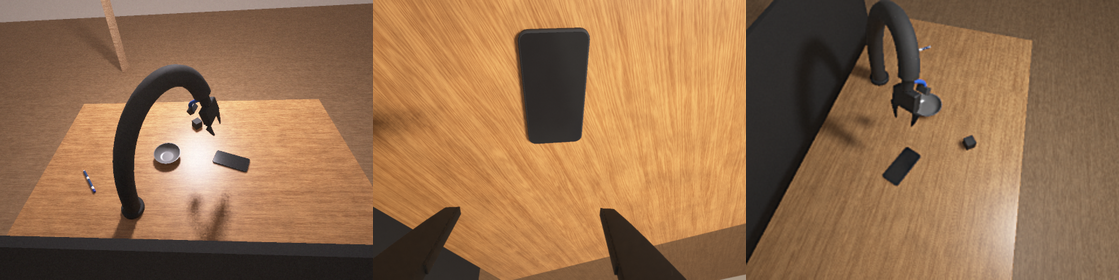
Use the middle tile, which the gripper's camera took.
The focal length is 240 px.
(1) For this image, determine the depth of the phone at (554, 82). Give it in mm. Roughly is fine.
Solution: 287 millimeters
(2) For this image, determine the depth of the spot at (648, 203). Give it in mm. Roughly is fine.
Solution: 507 millimeters
(3) For this image, determine the depth of the spot at (483, 140). Give it in mm. Roughly is fine.
Solution: 348 millimeters
(4) For this image, determine the depth of the spot at (558, 192). Give it in mm. Roughly is fine.
Solution: 450 millimeters
